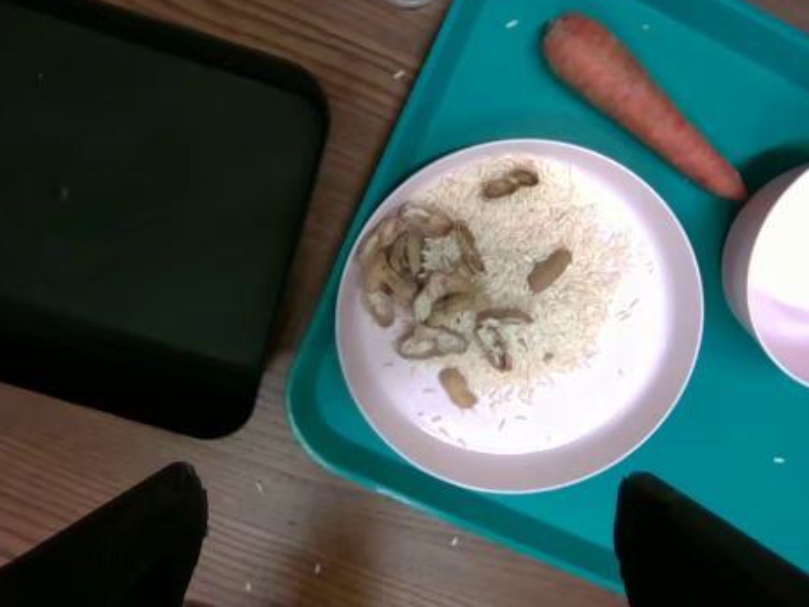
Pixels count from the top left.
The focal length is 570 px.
Prompt: Compute the lateral displacement of the round plate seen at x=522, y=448 from the center of the fingertips. Use a full sentence.
Response: For the fingers to line up with the round plate, the hand should shift 6.2 cm to the right.

Prompt: How far does the TCP still need to travel forward to reach the level of the carrot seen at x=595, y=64? Use a full sentence.
Response: In the gripper's forward direction, the gap from the tips to the carrot measures 20.6 cm.

Prompt: does the gripper need to shift right to line up with the carrot
Return a boolean.
Response: True

Prompt: From the tips of the fingers, how far forward along the approach axis is the round plate? Use a full sentence.
Response: In the pointing direction, the distance still to close between the jaws and the round plate is 17.9 cm.

Prompt: In the wrist image, what vertical offset does the carrot have from the end effector's pointing axis? Use a full sentence.
Response: To bring the jaws onto the carrot vertically in the wrist view, the gripper should travel 5.2 cm up.

